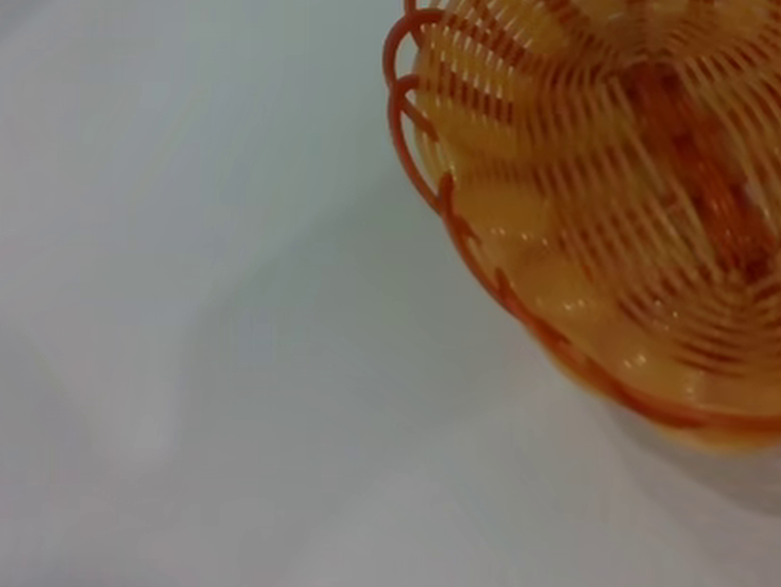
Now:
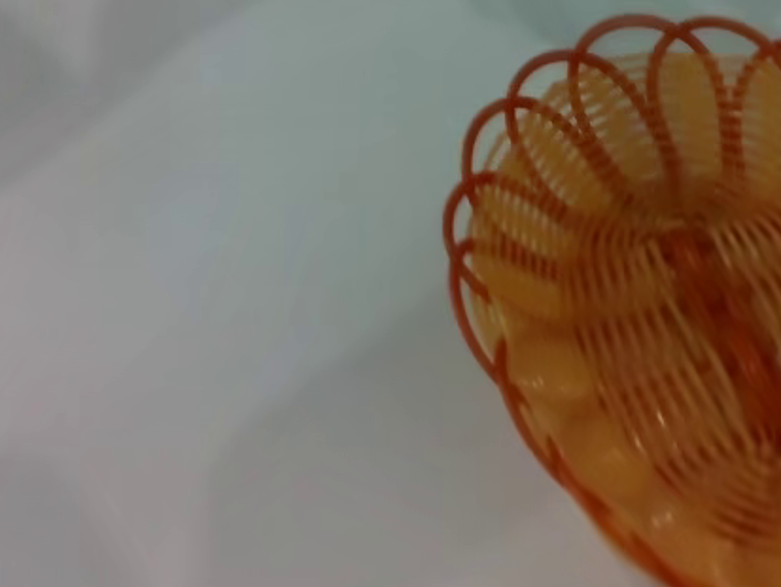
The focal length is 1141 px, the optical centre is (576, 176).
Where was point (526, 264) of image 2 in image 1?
[486, 108]
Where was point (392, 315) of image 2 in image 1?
[357, 179]
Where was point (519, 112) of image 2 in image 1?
out of view
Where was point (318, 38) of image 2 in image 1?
out of view
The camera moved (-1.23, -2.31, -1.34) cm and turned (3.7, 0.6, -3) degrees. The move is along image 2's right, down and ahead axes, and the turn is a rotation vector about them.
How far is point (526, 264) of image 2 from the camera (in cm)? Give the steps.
Match in image 1: (486, 108)
Lens distortion: small
Corrected for the turn = (486, 108) rotated by (-3.7, -0.6, 3) degrees = (476, 177)
Disparity in y = 177 − 264 = -87 px
Pixels from centre = 177 − 176 = 1 px
Depth = (focal length × move down − pixels from centre × move ahead) ÷ disparity = (1141 × (-2.31) − 1 × (-1.34)) ÷ (-87) = (-2635.71 − (-1.34)) ÷ (-87) = -2634.37 ÷ (-87) = 30.3 cm
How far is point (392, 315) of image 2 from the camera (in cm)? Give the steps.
Match in image 1: (357, 179)
Lens distortion: small
Corrected for the turn = (357, 179) rotated by (-3.7, -0.6, 3) degrees = (342, 241)
Disparity in y = 241 − 315 = -74 px
Pixels from centre = 241 − 176 = 65 px
Depth = (focal length × move down − pixels from centre × move ahead) ÷ disparity = (1141 × (-2.31) − 65 × (-1.34)) ÷ (-74) = (-2635.71 − (-87.1)) ÷ (-74) = -2548.61 ÷ (-74) = 34.4 cm
